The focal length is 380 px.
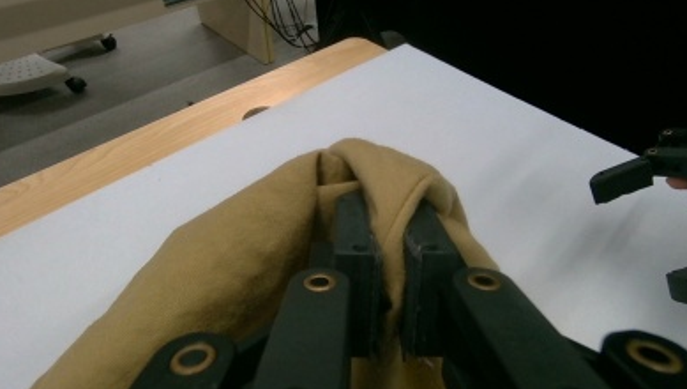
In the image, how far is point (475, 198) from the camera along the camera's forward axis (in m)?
0.371

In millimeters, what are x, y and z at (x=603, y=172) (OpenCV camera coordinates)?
(196, -17, 291)

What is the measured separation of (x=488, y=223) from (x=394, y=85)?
23.4 cm

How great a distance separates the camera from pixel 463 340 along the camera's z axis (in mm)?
67

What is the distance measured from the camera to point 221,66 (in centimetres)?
165.0

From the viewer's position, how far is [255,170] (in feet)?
1.277

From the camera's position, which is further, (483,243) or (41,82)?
(41,82)

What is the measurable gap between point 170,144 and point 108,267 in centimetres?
17.8

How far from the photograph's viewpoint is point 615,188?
28.8 cm

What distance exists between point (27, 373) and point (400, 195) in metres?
0.304

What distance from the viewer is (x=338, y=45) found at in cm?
60.8

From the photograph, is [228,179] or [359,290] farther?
[228,179]

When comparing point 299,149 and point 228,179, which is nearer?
point 228,179

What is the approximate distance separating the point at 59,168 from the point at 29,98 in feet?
4.733

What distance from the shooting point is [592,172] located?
15.72 inches

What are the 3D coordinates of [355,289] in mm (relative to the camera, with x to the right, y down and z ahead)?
(3, 20, 80)

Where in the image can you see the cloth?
(226, 253)

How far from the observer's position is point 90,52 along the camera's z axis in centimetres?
171.8
